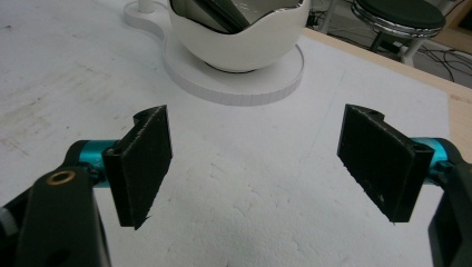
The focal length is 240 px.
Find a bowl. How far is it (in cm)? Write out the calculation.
Pixel: (242, 50)
Opposite edges: (177, 36), (300, 36)
Span in pixels = 300 - 177 = 123 px
Actual span ≈ 11.2 cm
Distance = focal length · actual span / span in pixels = 240 · 11.2 / 123 = 21.9 cm
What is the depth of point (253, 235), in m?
0.162
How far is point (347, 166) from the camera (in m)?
0.108
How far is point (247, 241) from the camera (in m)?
0.159
